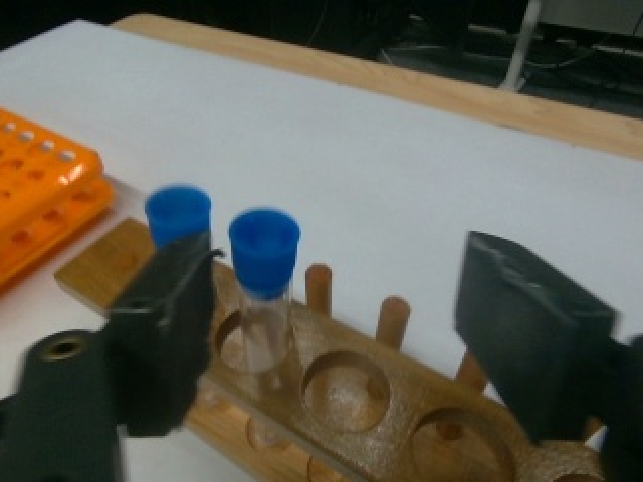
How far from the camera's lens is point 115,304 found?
0.07m

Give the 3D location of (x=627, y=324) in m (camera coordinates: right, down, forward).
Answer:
(0.153, 0.042, 0.227)

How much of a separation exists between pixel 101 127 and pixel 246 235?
0.34m

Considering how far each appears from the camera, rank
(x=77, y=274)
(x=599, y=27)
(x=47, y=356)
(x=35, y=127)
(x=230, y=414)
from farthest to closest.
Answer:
(x=599, y=27) > (x=35, y=127) > (x=230, y=414) > (x=77, y=274) > (x=47, y=356)

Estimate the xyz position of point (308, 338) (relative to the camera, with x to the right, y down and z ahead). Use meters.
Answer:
(-0.004, 0.028, 0.125)

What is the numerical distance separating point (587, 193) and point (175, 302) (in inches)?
11.94

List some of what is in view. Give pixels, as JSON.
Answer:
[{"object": "wooden rack", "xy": [350, 392]}]

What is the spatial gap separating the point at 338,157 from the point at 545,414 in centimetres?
27.2

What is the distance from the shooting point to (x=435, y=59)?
5.972 ft

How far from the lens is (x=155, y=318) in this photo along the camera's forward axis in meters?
0.07

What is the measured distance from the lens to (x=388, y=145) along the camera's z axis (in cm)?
33.7

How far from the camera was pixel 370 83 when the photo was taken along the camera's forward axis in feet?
1.47

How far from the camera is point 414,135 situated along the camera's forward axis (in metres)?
0.35

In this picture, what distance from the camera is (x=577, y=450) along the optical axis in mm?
89

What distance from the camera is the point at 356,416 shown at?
0.370 ft

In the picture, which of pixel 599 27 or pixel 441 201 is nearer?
pixel 441 201

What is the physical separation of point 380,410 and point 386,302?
4.1 cm

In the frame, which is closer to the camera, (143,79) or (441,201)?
(441,201)
